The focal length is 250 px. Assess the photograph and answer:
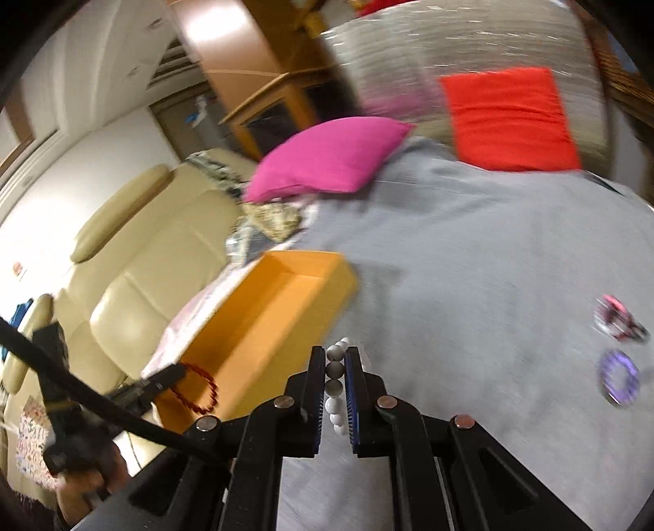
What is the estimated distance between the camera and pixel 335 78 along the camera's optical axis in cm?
73.5

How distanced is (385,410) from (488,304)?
9.99 inches

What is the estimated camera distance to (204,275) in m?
0.69

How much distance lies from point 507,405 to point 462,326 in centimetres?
10.9

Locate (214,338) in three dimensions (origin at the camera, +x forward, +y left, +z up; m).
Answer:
(0.423, 0.214, -0.092)

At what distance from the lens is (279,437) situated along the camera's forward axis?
6.6cm

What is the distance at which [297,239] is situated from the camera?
60.9cm

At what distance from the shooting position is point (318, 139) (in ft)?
1.76

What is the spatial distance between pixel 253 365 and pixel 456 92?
3.047 feet

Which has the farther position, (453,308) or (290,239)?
(290,239)

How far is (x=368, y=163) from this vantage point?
47.8 cm

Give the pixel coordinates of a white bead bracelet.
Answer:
(335, 384)

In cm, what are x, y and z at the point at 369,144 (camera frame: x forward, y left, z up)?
(49.8, -8.7, 32.4)

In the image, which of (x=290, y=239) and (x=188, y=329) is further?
(x=290, y=239)

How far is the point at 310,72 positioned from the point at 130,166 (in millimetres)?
3732

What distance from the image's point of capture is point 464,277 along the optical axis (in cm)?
30.8

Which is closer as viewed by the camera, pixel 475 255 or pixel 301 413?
pixel 301 413

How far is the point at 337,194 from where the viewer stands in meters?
0.60
